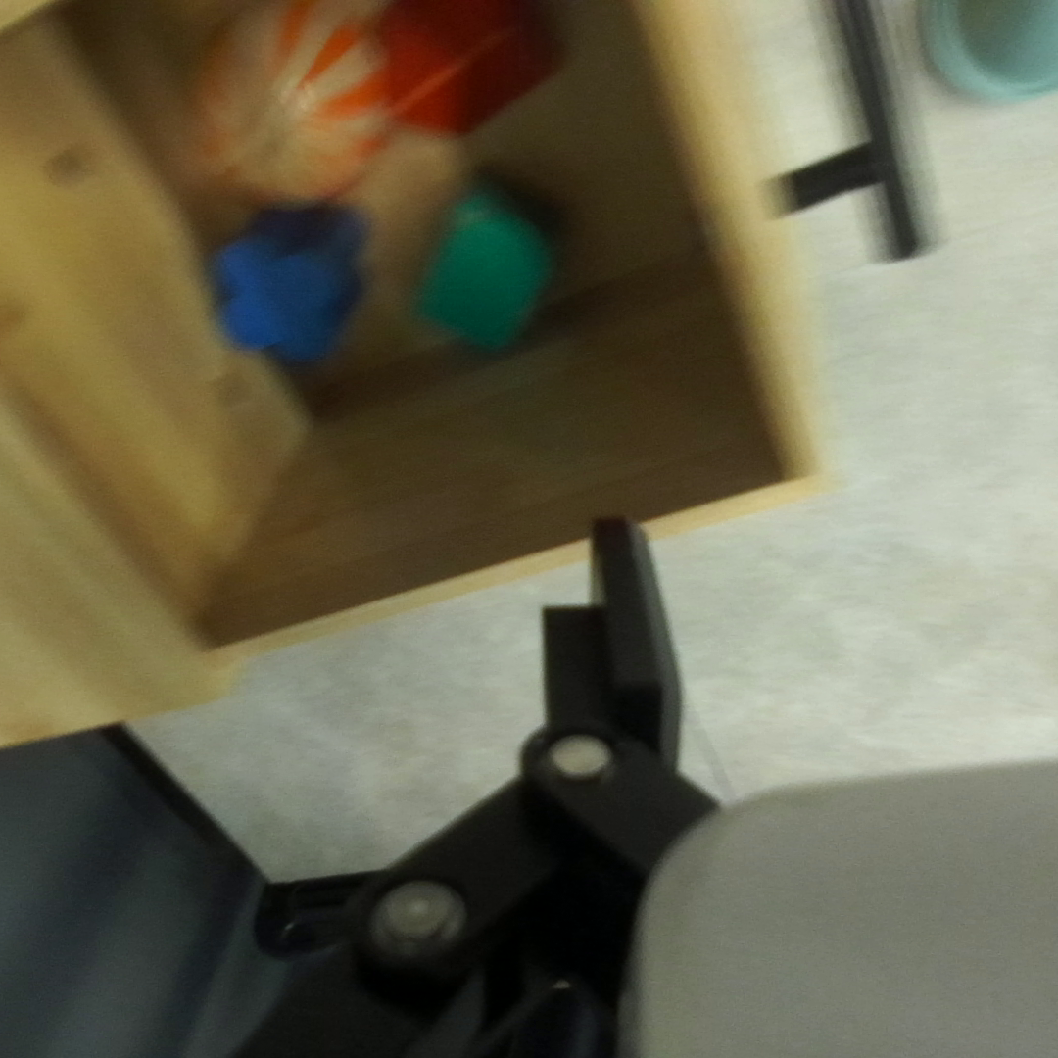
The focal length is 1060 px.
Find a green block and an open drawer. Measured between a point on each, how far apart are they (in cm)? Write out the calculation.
Green block: at (484, 271), depth ≈ 32.5 cm
Open drawer: at (757, 275), depth ≈ 20.2 cm
Offset across the image ≈ 6.9 cm
Depth offset = 32.5 − 20.2 = 12.3 cm
Straight-line distance = √(offset across the image² + depth offset²) = √(6.9² + 12.3²) = 14.1 cm
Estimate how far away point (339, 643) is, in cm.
50.7
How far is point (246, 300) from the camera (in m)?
0.32
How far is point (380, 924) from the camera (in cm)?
9.6
